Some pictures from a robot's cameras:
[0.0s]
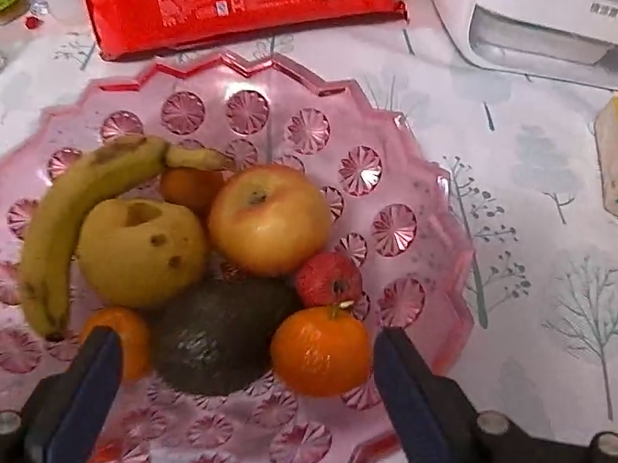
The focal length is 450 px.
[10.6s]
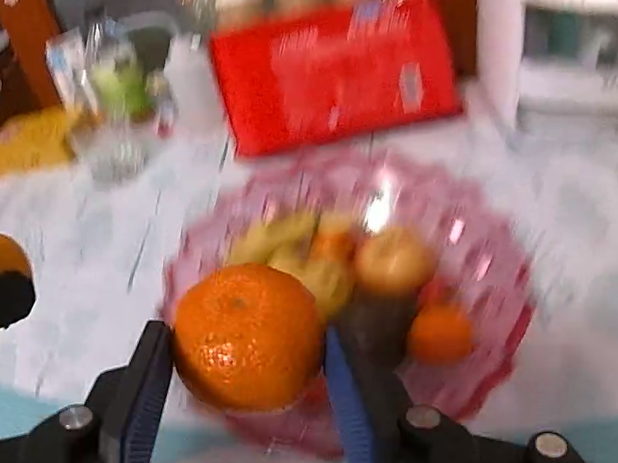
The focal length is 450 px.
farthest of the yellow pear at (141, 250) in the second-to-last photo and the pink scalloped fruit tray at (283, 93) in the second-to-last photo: pink scalloped fruit tray
